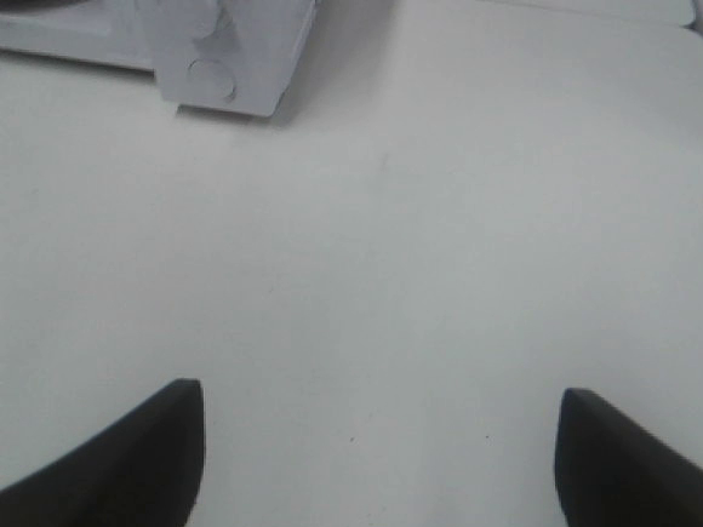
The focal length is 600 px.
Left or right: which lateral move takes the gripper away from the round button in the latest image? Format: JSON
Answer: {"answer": "right"}
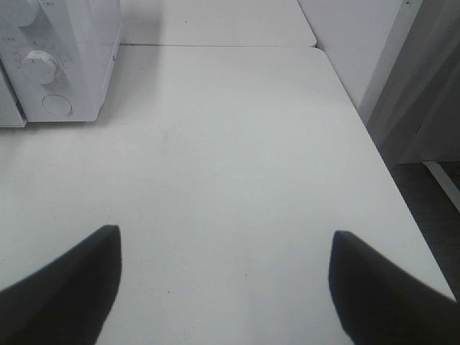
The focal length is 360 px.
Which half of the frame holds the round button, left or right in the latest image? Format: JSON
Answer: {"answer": "left"}
